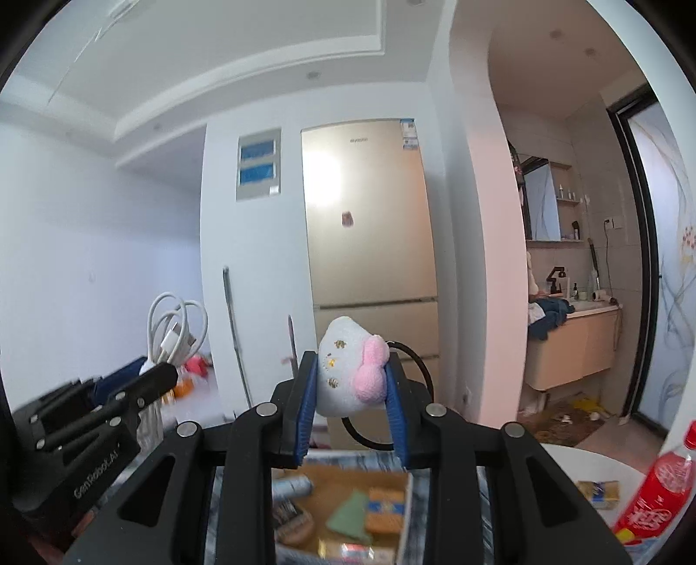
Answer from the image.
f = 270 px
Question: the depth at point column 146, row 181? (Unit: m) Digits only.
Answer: 2.260

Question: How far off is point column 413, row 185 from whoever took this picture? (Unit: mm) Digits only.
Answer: 1036

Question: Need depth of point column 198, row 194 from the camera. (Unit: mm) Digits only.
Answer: 3176

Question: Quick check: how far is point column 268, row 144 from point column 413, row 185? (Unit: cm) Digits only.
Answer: 114.3

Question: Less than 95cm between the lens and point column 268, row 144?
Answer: no

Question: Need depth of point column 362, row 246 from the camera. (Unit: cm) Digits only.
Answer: 107.5

